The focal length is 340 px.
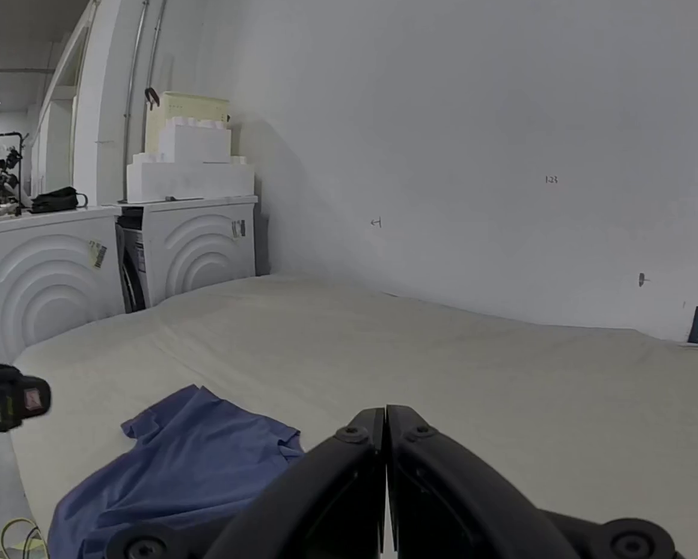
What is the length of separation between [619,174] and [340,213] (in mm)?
1060

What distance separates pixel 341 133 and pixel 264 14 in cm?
94.7

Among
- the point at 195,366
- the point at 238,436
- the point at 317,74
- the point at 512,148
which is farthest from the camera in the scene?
the point at 317,74

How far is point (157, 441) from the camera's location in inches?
17.58

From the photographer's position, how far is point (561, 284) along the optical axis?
0.957 metres

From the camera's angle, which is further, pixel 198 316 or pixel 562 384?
pixel 198 316

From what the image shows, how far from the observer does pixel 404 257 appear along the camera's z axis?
127.8 cm

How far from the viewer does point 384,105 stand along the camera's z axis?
1195 millimetres

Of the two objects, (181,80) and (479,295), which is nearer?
(479,295)

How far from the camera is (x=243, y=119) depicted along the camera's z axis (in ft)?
5.451

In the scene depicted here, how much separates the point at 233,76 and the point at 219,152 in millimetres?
678

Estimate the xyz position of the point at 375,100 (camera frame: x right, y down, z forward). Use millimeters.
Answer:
(89, -697, 1210)

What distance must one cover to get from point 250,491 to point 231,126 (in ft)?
6.022

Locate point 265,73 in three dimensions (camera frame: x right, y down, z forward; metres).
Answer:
(-0.457, -1.040, 1.519)

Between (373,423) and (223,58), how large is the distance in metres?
2.245

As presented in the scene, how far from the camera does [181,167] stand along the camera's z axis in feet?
3.976

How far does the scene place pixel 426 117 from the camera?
111.1 cm

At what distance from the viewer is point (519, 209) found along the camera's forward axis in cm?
99.6

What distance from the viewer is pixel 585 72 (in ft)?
2.496

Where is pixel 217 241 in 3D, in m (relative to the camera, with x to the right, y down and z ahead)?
(-0.559, -0.154, 1.387)

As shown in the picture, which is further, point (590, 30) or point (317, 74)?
point (317, 74)

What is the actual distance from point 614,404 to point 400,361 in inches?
18.65

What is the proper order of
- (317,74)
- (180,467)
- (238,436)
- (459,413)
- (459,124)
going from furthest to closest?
(317,74) > (459,124) > (459,413) > (238,436) > (180,467)
